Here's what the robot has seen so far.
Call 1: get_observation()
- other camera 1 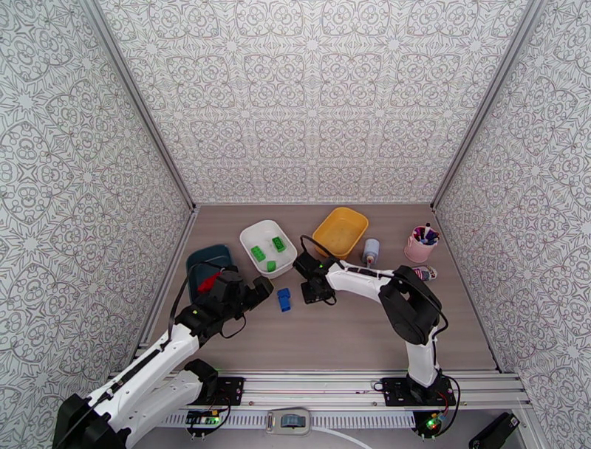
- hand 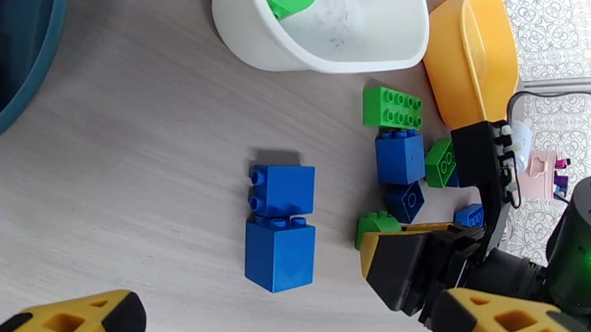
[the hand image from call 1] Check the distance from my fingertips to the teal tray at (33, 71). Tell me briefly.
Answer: Estimated at 114 millimetres.
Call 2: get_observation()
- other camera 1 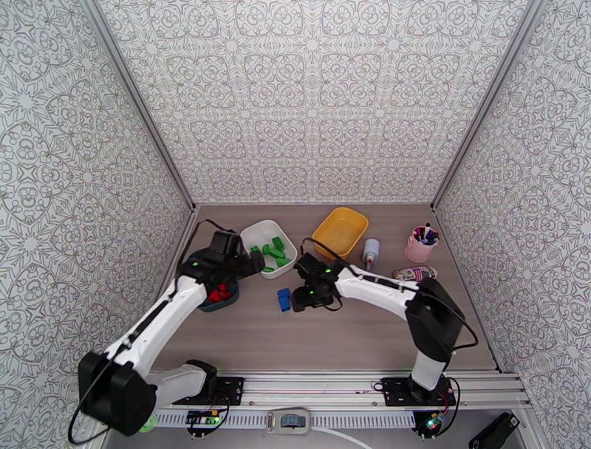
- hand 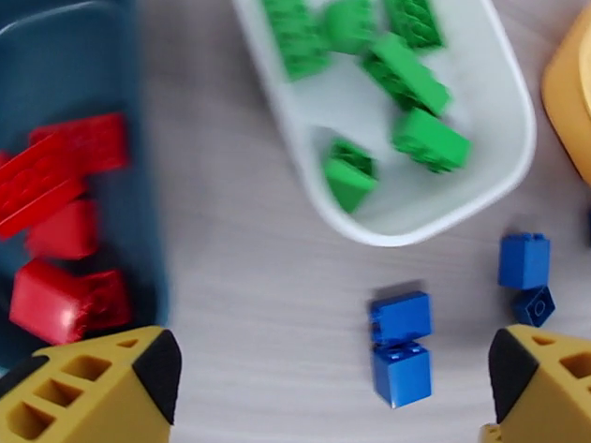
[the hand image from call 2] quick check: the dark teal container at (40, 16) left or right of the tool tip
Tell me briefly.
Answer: Left, as far as I can tell.
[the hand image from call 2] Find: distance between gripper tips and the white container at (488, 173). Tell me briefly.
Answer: My estimate: 199 millimetres.
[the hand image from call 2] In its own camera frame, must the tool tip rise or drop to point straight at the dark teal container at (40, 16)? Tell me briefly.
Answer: Up from the camera's view.
